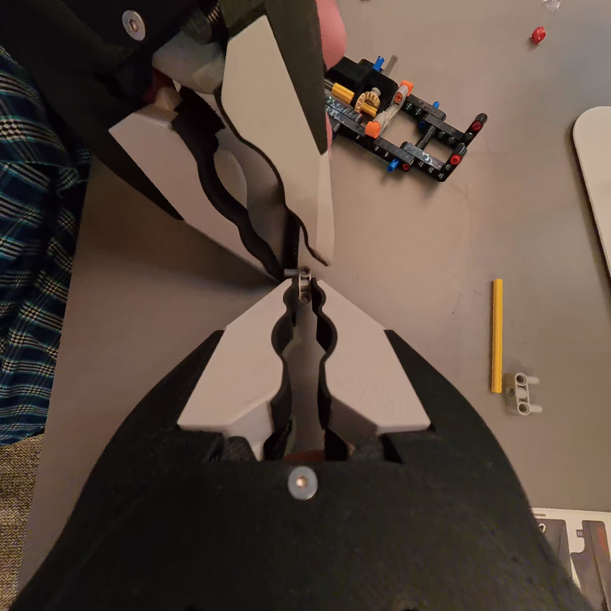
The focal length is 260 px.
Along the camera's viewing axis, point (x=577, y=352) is 16cm out.
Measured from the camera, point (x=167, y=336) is 16cm away.
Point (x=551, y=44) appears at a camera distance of 21cm.
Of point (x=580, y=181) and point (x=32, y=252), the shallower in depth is point (x=32, y=252).
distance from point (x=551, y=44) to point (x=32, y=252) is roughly 42cm
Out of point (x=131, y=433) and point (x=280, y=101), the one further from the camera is point (x=280, y=101).
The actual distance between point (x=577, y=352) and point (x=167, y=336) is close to 26cm.
